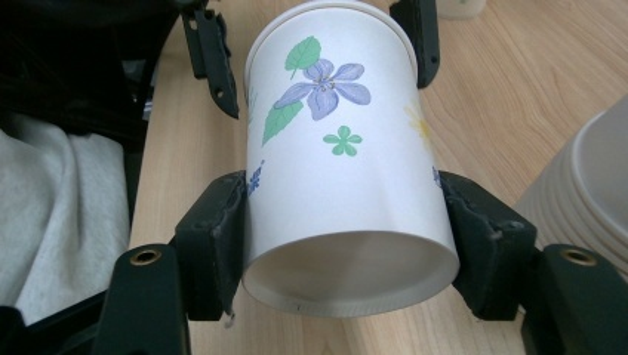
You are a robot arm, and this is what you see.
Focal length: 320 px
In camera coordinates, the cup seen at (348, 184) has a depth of 7.3 cm.
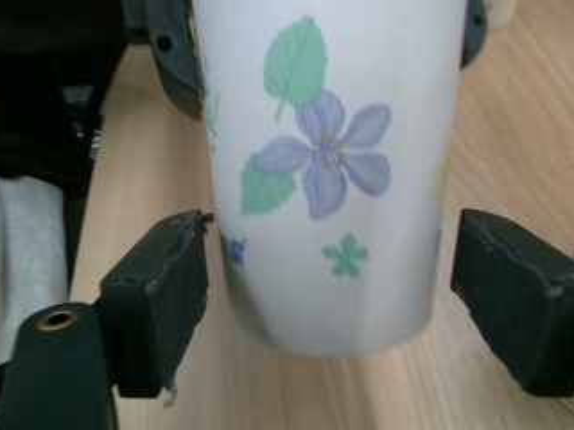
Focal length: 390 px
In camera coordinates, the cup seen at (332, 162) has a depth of 9.3 cm.
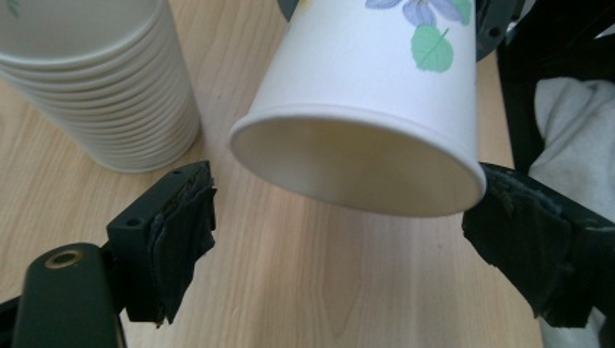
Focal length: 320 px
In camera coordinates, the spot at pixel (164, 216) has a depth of 7.3 cm.
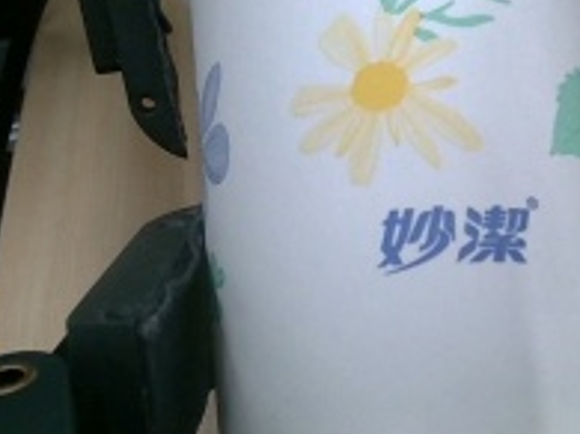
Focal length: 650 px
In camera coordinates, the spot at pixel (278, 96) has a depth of 7.9 cm.
